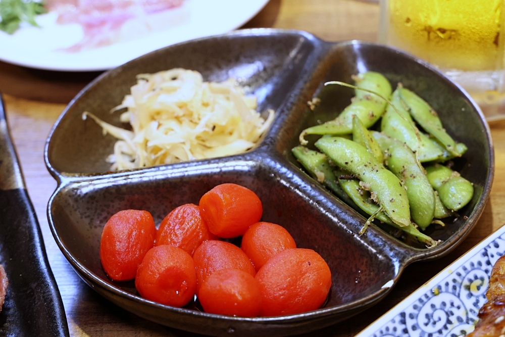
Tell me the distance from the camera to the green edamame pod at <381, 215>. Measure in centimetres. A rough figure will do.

27 centimeters

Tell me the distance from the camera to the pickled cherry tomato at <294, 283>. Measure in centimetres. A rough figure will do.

24 centimeters

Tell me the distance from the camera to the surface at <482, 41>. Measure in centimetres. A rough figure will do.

34 centimeters

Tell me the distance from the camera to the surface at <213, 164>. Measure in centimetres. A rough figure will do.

29 centimeters

